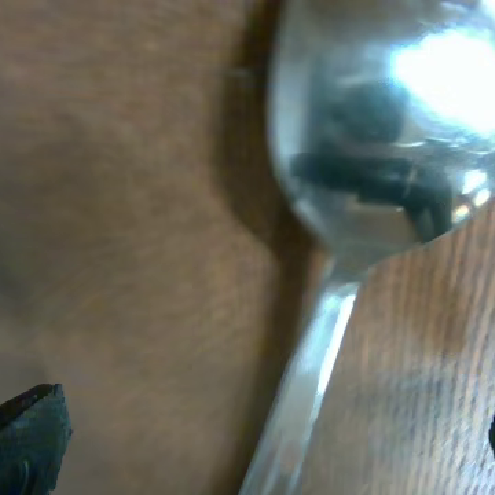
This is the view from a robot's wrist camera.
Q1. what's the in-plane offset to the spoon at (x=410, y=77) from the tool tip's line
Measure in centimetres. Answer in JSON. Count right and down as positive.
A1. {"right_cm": 2.2, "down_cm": -6.6}

